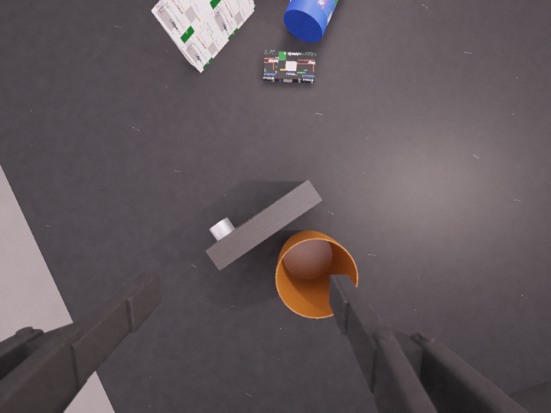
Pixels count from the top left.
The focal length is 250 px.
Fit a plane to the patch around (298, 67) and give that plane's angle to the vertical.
90°
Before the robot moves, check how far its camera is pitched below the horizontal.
86°
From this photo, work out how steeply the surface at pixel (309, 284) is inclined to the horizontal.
82°
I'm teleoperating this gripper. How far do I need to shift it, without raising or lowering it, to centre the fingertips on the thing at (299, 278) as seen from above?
3 inches
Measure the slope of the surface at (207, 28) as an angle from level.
76°
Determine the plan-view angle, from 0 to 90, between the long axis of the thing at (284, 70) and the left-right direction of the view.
3°
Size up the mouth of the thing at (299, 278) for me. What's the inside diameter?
3 inches
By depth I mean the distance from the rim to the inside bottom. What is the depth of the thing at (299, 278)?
4 inches
